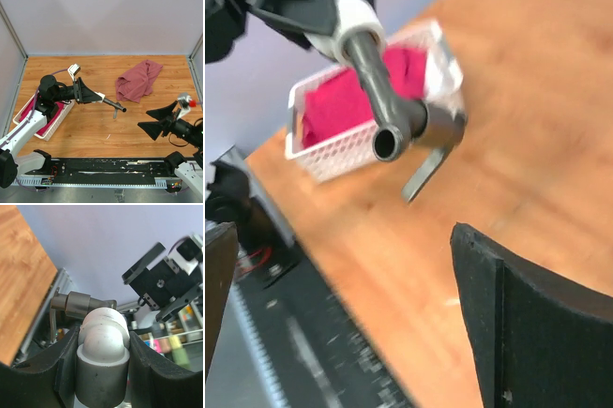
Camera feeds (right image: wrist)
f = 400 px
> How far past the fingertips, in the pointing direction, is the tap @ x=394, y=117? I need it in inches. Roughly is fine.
~4in
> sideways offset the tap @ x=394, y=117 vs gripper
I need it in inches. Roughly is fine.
1in to the right
